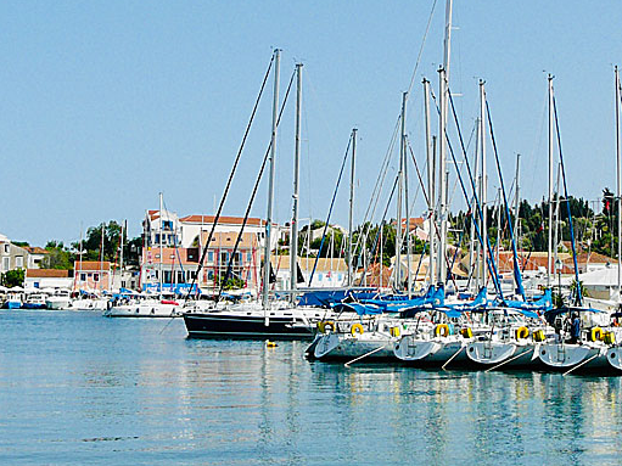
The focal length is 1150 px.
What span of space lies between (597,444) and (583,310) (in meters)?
18.9

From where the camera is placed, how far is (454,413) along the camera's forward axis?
106ft

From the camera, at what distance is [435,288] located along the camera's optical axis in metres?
52.1

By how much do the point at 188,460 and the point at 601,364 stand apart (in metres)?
22.8

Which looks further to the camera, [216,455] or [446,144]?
[446,144]

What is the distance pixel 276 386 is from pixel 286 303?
37.1 m

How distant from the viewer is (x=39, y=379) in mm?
43573

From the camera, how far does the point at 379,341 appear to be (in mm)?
49455

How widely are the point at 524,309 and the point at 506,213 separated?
9943 millimetres

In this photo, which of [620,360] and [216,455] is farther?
[620,360]

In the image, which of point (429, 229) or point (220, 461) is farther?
point (429, 229)

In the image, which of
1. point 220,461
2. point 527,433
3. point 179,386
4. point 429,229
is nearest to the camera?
point 220,461

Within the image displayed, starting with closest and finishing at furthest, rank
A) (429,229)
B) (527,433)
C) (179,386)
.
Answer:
(527,433) → (179,386) → (429,229)

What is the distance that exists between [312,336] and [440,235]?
1761 cm

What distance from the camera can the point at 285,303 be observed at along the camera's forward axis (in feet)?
251

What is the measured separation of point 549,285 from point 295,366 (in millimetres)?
19675

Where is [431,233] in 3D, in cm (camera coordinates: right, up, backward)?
(541, 0, -5186)

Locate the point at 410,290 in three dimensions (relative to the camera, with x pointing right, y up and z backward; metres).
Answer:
(5.72, -3.28, -66.30)

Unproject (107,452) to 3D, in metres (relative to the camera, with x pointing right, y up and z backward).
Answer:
(-4.33, -4.66, -24.72)

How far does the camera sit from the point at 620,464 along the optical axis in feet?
78.8

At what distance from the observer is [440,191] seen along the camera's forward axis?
52.8 meters

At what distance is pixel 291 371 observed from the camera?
150ft

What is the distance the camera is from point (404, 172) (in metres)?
69.2
